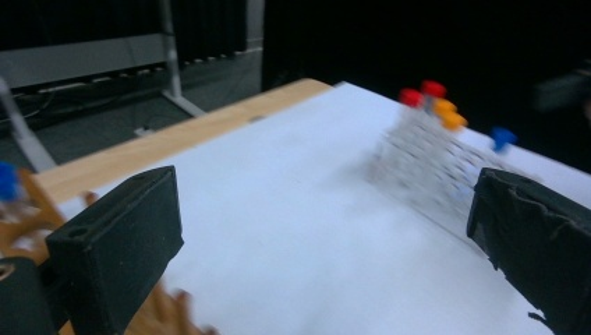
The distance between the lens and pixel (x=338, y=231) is 33 cm.
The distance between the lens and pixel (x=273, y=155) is 42 cm.
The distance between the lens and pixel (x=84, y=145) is 140 cm.
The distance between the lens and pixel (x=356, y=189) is 39 cm.
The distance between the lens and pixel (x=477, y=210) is 8 cm.
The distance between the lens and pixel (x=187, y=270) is 27 cm.
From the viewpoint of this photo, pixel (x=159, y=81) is 203 cm away.
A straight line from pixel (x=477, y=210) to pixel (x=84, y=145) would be 168 cm long.
